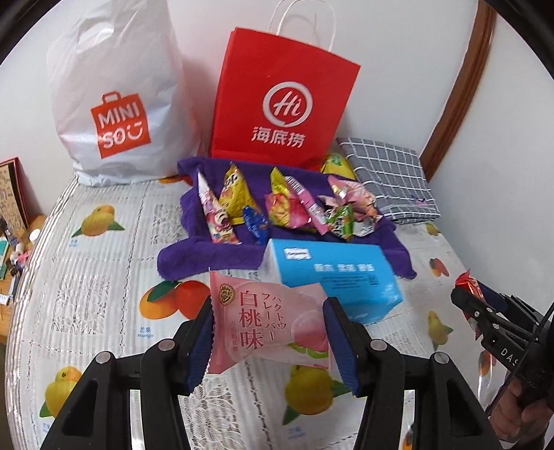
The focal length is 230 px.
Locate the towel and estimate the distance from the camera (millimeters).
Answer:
[210, 253], 233 millimeters

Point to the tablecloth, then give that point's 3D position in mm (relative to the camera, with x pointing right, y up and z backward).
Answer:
[92, 282], at (-211, -61, -188)

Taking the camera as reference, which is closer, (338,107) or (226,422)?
(226,422)

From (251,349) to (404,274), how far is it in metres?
0.332

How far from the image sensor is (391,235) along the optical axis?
0.362 metres

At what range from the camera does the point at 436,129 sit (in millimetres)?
581

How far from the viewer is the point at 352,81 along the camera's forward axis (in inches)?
13.10

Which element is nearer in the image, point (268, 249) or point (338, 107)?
point (268, 249)

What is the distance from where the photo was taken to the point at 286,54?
280 mm

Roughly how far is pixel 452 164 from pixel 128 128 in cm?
87.3

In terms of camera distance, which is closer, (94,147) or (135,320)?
(135,320)

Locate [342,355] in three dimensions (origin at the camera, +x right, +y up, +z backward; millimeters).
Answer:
(26, -50, -74)

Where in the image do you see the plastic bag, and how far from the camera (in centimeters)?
(118, 110), 23.5 centimeters

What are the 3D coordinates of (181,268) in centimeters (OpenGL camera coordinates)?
(-10.4, -4.6, -22.7)

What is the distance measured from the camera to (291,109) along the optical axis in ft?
1.153

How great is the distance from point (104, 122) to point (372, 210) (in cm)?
43.9

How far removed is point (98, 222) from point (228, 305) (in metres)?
0.277

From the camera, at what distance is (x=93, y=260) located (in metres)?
0.208

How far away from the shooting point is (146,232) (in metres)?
0.264

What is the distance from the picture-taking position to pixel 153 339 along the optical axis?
0.173 metres
